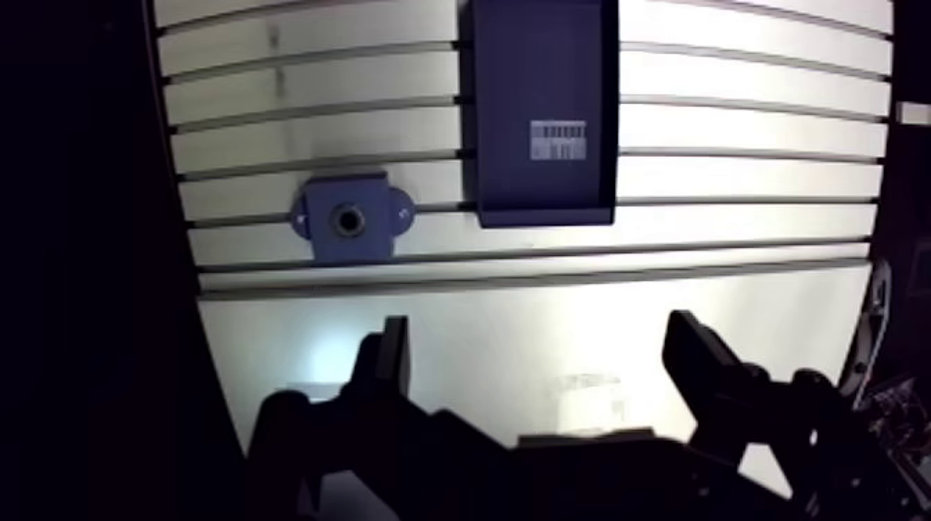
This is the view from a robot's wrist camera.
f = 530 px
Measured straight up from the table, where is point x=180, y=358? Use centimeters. about 5 centimeters
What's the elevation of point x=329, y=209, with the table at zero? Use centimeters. about 2 centimeters
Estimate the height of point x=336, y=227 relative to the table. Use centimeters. about 2 centimeters
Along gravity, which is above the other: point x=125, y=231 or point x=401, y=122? point x=125, y=231
